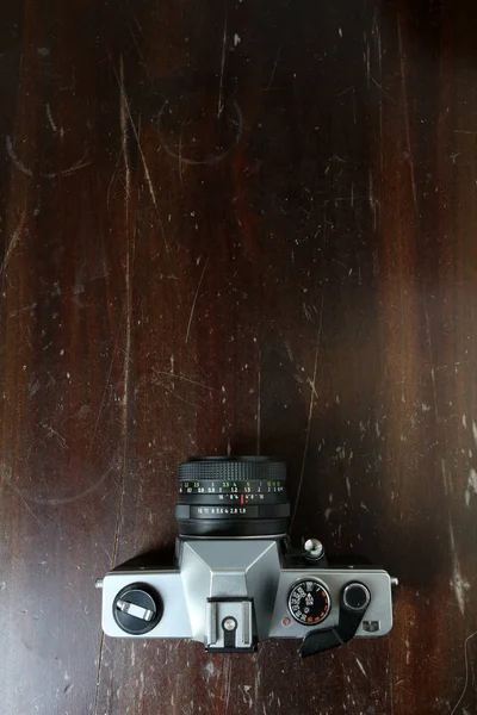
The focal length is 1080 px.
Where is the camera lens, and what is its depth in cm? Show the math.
Location: (233, 497)
Endpoints: (179, 497), (286, 496)
Size in the image = sqrt((286 - 179)**2 + (497 - 496)**2) = 107 px
True size ~ 5.6 cm
Distance from the camera = focal length * true size / size in the image = 1080 * 5.6 / 107 = 56.5 cm
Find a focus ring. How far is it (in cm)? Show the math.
Location: (231, 470)
Endpoints: (179, 470), (285, 470)
Size in the image = 285 - 179 = 106 px
True size ~ 5.5 cm
Distance from the camera = focal length * true size / size in the image = 1080 * 5.5 / 106 = 56.0 cm
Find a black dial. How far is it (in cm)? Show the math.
Location: (309, 602)
Endpoints: (305, 579), (313, 625)
Size in the image = sqrt((313 - 305)**2 + (625 - 579)**2) = 47 px
True size ~ 2.3 cm
Distance from the camera = focal length * true size / size in the image = 1080 * 2.3 / 47 = 52.9 cm
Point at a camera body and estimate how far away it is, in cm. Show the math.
Location: (245, 572)
Endpoints: (106, 574), (390, 594)
Size in the image = sqrt((390 - 106)**2 + (594 - 574)**2) = 285 px
True size ~ 14.6 cm
Distance from the camera = focal length * true size / size in the image = 1080 * 14.6 / 285 = 55.3 cm
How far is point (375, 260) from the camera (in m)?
0.649
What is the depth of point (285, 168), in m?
0.661
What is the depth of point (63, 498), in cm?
62.7
